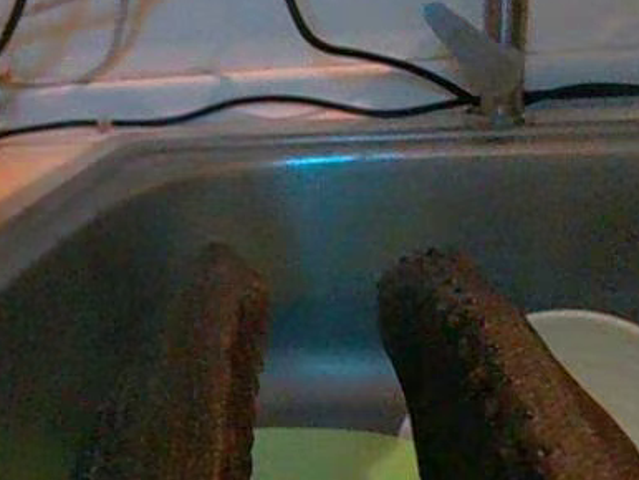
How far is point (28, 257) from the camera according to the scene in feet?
0.958

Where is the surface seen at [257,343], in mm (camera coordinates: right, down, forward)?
(-8, 14, 89)

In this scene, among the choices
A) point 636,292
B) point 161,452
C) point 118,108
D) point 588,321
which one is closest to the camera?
point 161,452

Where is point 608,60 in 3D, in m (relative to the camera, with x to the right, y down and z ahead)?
(0.199, -0.124, 0.469)

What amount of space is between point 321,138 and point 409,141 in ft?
0.187

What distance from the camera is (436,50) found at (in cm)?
47.8

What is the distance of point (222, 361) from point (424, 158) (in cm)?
36.3

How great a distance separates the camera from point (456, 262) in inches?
3.72

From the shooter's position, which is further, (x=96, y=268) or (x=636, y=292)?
(x=636, y=292)

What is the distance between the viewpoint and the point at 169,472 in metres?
0.059

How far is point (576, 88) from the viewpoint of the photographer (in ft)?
1.548

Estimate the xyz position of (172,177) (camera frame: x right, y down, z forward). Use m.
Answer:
(-0.091, -0.038, 0.406)

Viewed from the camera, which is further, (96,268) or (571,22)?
(571,22)

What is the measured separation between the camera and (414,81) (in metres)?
0.478

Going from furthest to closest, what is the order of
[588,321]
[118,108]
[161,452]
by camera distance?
[118,108] > [588,321] > [161,452]

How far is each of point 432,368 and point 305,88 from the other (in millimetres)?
431

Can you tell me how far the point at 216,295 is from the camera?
8.6cm

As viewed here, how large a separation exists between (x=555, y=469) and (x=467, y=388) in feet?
0.044

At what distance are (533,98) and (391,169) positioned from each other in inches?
5.06

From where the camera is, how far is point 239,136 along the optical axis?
17.69 inches

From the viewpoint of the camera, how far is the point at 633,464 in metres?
0.063

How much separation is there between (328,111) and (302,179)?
0.087 metres

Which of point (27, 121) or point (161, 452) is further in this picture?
point (27, 121)
